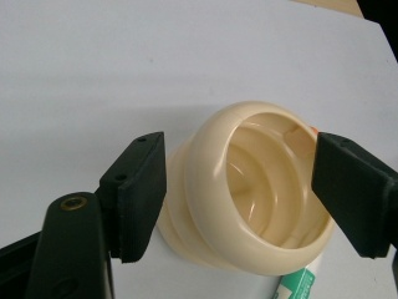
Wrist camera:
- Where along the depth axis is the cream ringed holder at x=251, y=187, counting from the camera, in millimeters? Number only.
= 225
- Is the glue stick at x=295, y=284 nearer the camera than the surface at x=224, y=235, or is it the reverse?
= surface at x=224, y=235
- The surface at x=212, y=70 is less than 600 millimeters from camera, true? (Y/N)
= Y
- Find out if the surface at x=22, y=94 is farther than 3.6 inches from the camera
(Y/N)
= Y
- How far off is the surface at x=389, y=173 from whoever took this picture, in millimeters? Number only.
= 70
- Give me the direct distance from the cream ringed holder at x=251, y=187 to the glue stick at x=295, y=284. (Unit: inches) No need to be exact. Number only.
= 3
